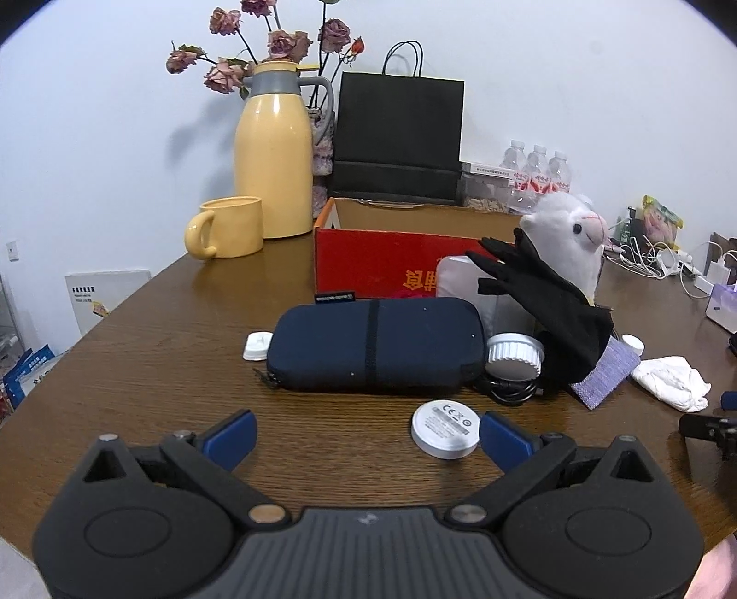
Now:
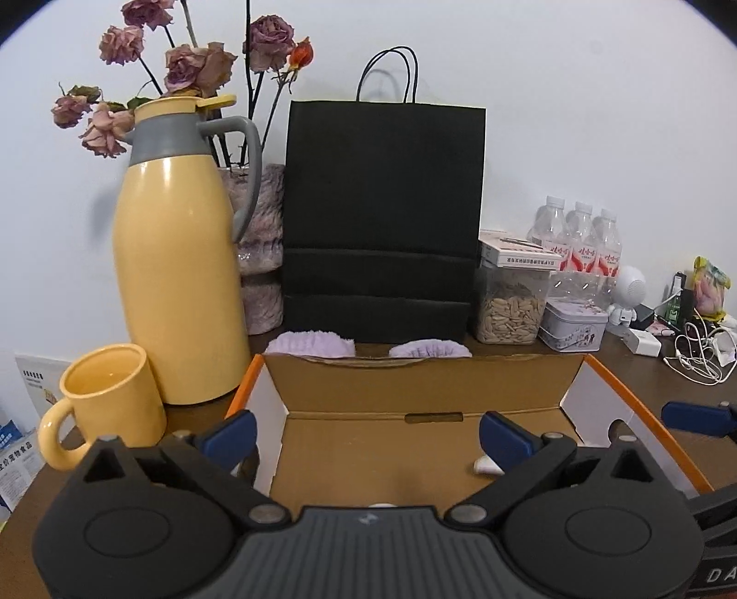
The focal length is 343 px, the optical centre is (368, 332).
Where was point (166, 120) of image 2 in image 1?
[276, 73]
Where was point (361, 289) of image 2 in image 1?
[384, 188]
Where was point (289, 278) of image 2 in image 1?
[337, 180]
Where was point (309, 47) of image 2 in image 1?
[362, 43]
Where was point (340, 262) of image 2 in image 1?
[371, 171]
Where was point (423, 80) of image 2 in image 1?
[426, 63]
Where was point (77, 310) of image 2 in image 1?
[144, 222]
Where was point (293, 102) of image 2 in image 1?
[343, 73]
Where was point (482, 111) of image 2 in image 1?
[462, 83]
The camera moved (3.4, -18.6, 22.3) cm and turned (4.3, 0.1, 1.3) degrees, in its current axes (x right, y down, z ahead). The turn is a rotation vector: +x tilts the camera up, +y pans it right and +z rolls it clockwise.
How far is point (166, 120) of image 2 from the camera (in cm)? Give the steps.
Same point in image 1: (276, 73)
Lens distortion: too large to triangulate
Estimated depth ≈ 23.1 cm
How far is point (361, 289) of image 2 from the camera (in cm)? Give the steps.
Same point in image 1: (384, 188)
Lens distortion: too large to triangulate
Estimated depth ≈ 45.0 cm
